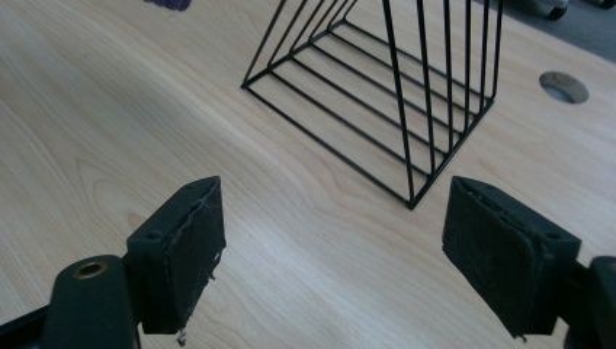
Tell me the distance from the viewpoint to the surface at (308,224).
Around 23.3 centimetres.
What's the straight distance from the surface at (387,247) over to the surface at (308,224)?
I get 5.9 centimetres.
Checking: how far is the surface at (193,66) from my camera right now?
Approximately 31.6 centimetres.
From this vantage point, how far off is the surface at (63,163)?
25.0 centimetres.
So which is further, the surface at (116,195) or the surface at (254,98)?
The surface at (254,98) is the farther one.
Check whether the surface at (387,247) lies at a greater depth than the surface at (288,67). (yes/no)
No
